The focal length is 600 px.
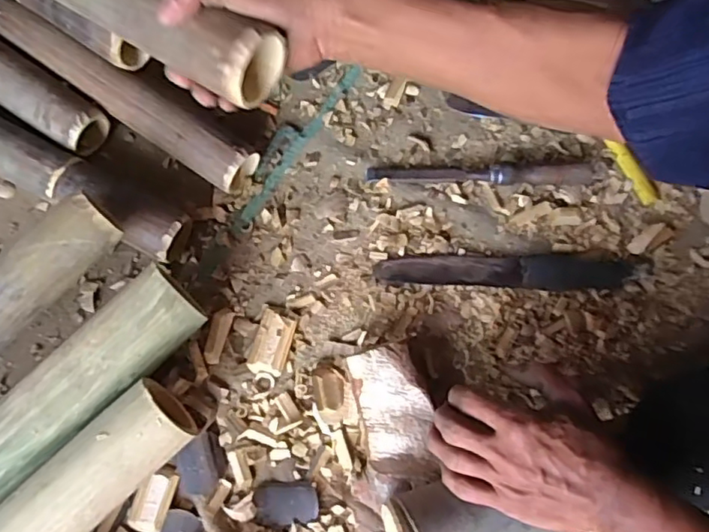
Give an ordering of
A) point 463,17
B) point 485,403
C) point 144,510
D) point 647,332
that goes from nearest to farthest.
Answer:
1. point 463,17
2. point 485,403
3. point 144,510
4. point 647,332

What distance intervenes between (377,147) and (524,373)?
30.4cm

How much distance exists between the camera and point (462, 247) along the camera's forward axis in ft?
2.155

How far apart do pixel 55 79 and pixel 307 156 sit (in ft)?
0.942

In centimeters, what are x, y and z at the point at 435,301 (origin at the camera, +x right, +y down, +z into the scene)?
(8.4, 3.8, 63.8)

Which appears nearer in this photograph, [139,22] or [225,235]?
[139,22]

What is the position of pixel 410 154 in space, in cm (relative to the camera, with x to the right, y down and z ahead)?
(6.1, -12.5, 67.9)

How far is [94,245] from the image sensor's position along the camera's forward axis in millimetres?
536

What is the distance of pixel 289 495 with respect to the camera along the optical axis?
22.71 inches

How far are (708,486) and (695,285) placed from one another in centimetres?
23.9

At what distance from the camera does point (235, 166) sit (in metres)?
0.617

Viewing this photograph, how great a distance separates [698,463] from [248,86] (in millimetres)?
462

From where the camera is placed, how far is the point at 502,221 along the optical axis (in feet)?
2.191

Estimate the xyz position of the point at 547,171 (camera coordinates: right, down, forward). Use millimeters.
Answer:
(207, -102, 664)

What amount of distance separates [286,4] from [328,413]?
1.207ft

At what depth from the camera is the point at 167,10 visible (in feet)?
1.344

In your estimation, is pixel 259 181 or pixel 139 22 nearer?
pixel 139 22

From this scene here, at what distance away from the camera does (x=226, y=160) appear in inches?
24.42

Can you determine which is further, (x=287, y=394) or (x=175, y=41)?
(x=287, y=394)

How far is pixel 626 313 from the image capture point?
643 millimetres

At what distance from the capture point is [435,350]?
2.053 feet

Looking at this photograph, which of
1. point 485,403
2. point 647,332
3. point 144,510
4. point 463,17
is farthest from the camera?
point 647,332

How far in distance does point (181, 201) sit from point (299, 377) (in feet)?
0.764
